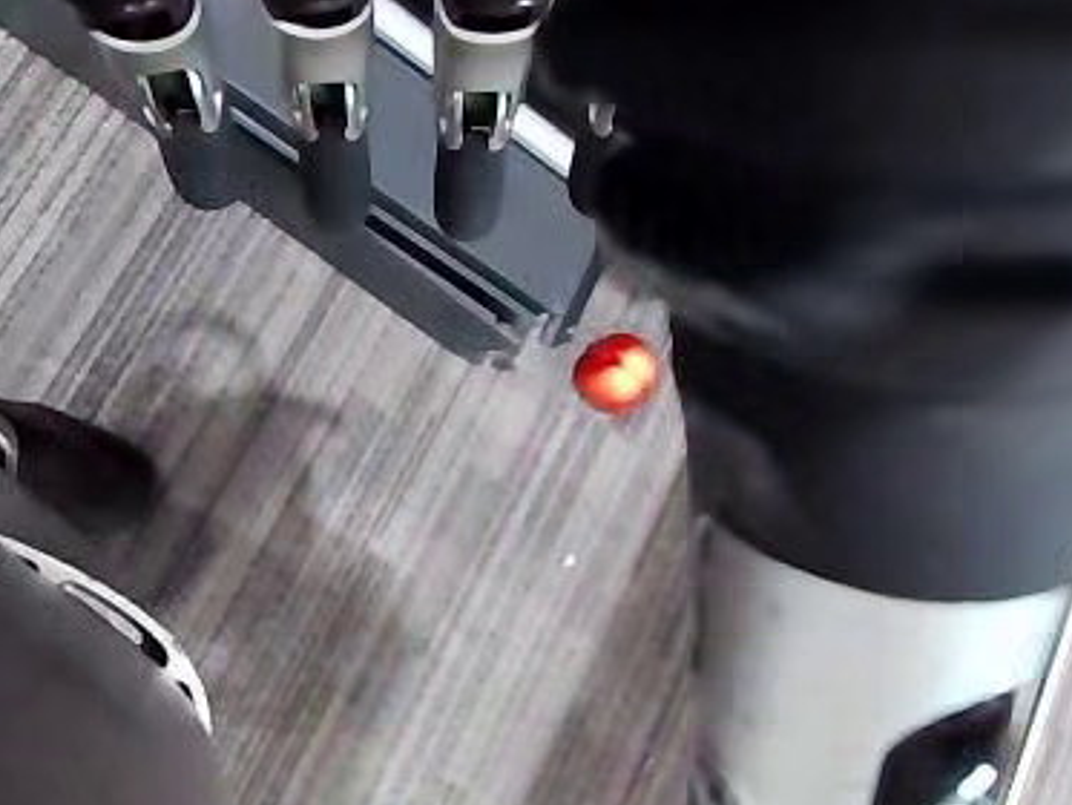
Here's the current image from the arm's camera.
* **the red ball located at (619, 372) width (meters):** 0.058
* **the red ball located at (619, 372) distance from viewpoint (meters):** 0.626
